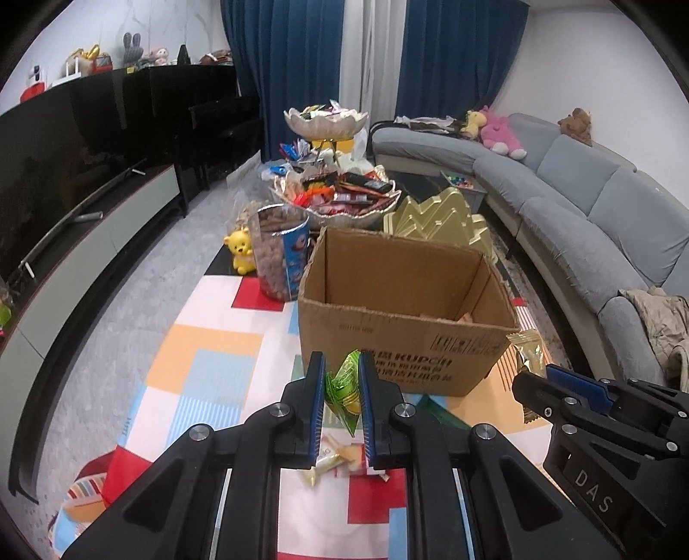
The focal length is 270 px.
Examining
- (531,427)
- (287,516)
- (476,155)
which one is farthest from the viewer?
(476,155)

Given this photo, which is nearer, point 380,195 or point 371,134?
point 380,195

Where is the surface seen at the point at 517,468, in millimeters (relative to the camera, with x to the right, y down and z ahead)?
(46, 45, 46)

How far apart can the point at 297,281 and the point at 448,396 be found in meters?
0.295

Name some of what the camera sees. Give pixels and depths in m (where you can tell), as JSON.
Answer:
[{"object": "snack bowl", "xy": [340, 203], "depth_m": 0.500}, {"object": "yellow bear", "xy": [241, 254], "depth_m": 0.480}, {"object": "gold tray", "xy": [439, 216], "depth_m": 0.396}, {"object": "counter", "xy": [215, 362], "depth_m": 0.358}, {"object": "gold packet", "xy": [528, 356], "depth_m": 0.125}, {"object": "dark green packet", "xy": [435, 412]}]

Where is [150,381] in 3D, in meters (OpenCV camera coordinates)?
(-0.297, 0.137, 0.318)

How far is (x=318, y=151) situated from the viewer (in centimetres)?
86.8

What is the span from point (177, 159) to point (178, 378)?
1.577 metres

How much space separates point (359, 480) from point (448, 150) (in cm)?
195.7

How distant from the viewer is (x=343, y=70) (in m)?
1.788

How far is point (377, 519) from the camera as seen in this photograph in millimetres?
215

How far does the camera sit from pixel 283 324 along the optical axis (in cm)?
41.8

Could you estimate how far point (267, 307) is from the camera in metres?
0.442

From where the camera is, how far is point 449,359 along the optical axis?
0.265m

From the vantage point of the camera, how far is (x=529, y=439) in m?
0.270

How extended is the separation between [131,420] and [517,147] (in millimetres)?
2624

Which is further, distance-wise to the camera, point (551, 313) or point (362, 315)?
point (551, 313)

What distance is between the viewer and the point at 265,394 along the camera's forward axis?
32.9cm
